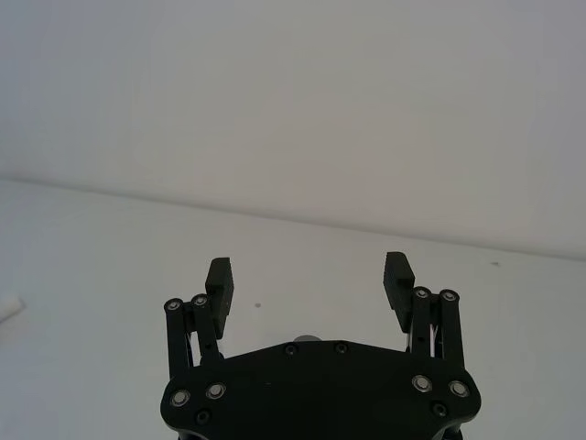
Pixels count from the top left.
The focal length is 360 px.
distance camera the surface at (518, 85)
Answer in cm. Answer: Approx. 45.1 centimeters.
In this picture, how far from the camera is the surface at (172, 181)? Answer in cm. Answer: Approx. 66.7 centimeters.
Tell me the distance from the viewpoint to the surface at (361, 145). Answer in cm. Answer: Approx. 54.1 centimeters.
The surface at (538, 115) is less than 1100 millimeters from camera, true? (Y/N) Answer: Y.
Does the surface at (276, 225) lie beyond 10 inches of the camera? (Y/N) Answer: Y.
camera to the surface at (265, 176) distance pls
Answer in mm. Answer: Approx. 612 millimeters.
